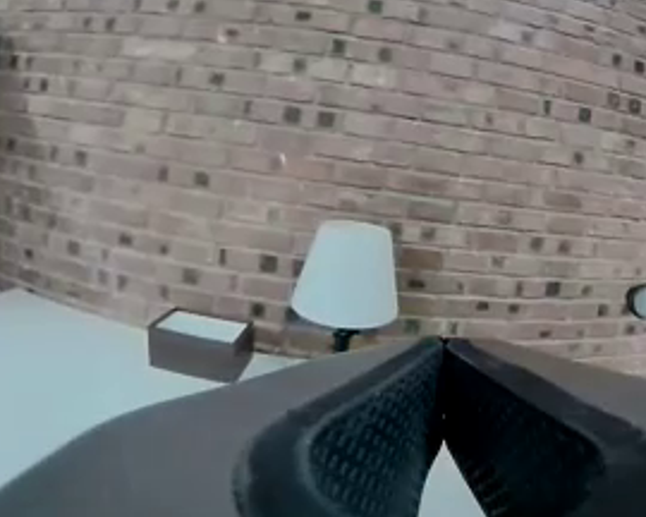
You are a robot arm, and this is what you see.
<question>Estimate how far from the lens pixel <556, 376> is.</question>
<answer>8.0 cm</answer>
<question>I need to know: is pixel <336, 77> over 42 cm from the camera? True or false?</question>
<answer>true</answer>
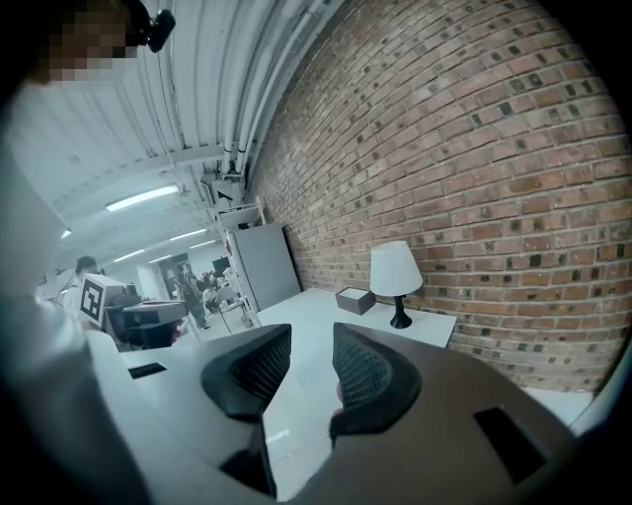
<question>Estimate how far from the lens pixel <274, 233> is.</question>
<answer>149.6 cm</answer>
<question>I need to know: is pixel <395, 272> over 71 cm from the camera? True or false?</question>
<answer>false</answer>
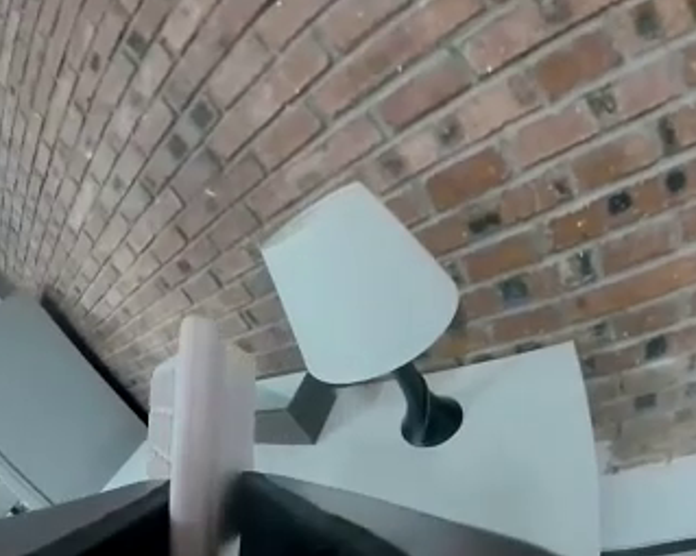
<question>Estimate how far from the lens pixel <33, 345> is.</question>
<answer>80.0 cm</answer>
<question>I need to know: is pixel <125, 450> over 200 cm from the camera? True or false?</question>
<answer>false</answer>
